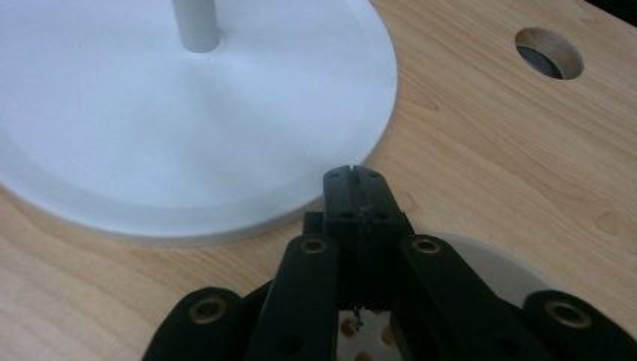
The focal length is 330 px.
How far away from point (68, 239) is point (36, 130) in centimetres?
4.9

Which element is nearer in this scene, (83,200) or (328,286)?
(328,286)

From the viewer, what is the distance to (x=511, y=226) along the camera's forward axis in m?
0.158

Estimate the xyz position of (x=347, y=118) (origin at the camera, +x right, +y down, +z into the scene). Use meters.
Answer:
(0.015, -0.031, 0.159)

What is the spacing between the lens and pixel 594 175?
181 mm

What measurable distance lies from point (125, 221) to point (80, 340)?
42 millimetres

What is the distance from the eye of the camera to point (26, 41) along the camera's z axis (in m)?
0.151

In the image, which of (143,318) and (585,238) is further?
(585,238)

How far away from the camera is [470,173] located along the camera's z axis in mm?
168

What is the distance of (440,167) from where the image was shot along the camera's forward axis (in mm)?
167

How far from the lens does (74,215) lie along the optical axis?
0.119 meters

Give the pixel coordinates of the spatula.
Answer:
(480,277)

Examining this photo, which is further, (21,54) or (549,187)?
(549,187)

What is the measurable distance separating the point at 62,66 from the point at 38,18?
0.033 meters

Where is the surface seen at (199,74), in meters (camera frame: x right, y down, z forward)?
(-0.058, -0.052, 0.158)

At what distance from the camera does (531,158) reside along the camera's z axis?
179 mm

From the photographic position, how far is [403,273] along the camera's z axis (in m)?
0.072

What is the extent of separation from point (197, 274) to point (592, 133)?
0.764ft
